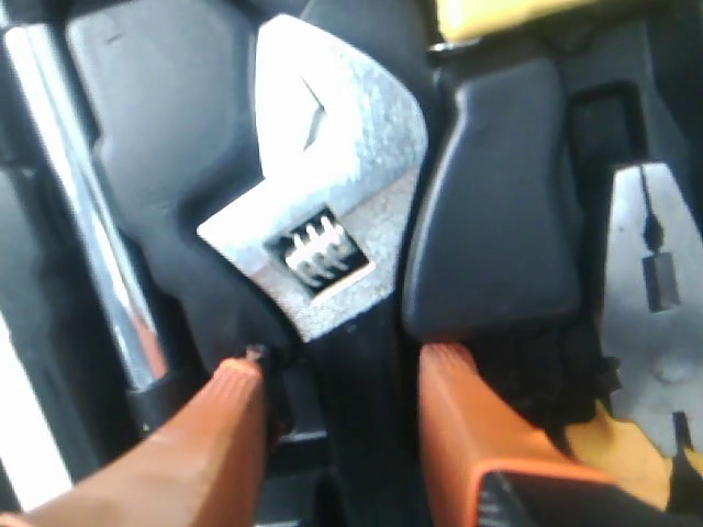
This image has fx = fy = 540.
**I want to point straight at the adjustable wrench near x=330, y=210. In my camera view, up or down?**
Up

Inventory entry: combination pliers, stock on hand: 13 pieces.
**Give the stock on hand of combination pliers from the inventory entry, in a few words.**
13 pieces

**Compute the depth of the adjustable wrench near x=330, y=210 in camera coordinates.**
~9.8 centimetres

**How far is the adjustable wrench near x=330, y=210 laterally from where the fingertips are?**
Left 0.3 centimetres

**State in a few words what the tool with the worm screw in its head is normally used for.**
Turning nuts and bolts

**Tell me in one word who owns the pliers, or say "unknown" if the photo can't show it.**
Unknown

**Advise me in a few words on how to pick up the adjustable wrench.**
Grip its handle firmly and lift.

